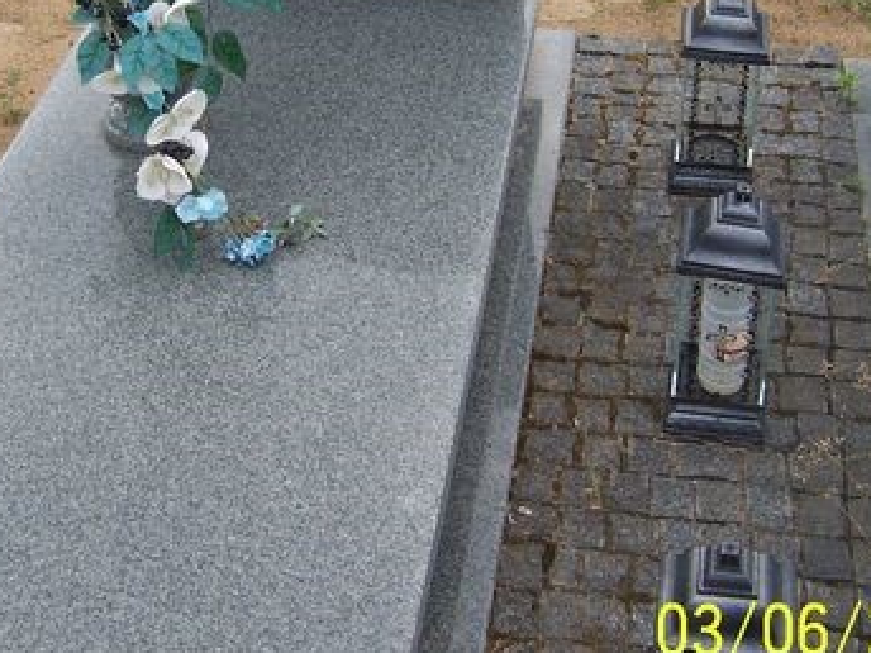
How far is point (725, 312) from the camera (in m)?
2.151
